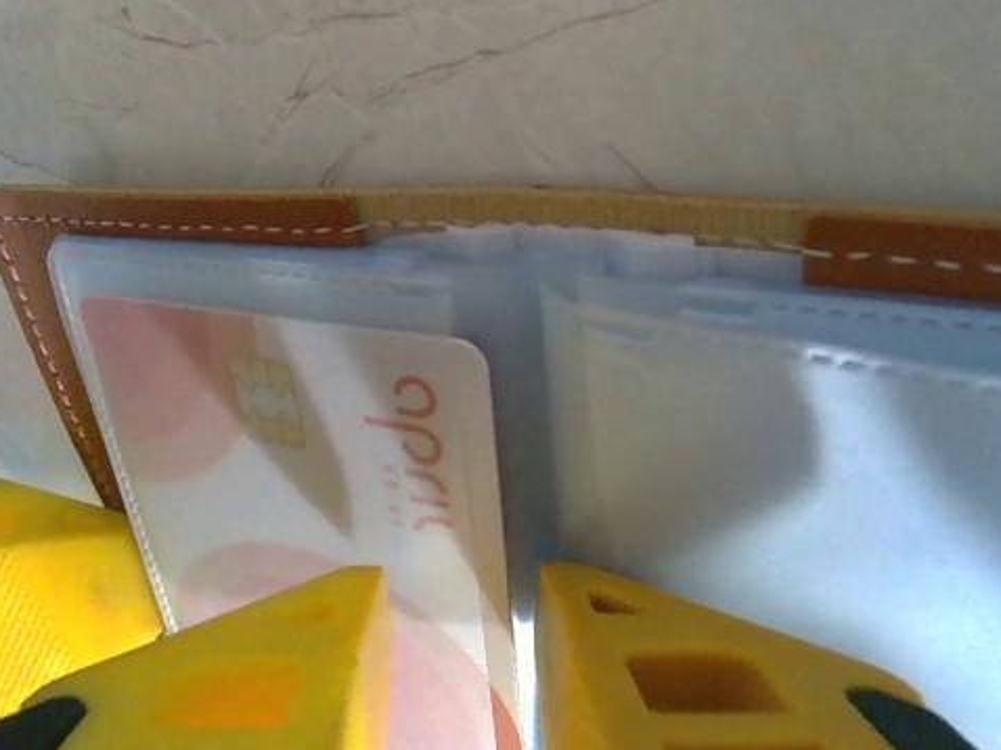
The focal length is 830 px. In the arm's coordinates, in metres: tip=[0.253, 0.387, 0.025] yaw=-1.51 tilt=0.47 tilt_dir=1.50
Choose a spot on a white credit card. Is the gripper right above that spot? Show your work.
White credit card: pixel (285, 449)
Spot straight below the gripper: (463, 605)
Error right in the image: about -0.022 m
Error up in the image: about 0.014 m
Image right, in the arm's axes = (cos(yaw), sin(yaw)) = (cos(-1.51), sin(-1.51)) = (0.061, -0.998)
Image up, in the arm's axes = (-sin(yaw), cos(yaw)) = (0.998, 0.061)
Move = error right * image right + error up * image up = -0.022 * (0.061, -0.998) + 0.014 * (0.998, 0.061) = (0.013, 0.023) m
Target = tip + move = (0.253, 0.387) + (0.013, 0.023) = (0.266, 0.410) m
Length of the move = sqrt(0.013^2 + 0.023^2) = 0.026 m
Lined up (within 0.02 m)? 0.026 >= 0.02, so no
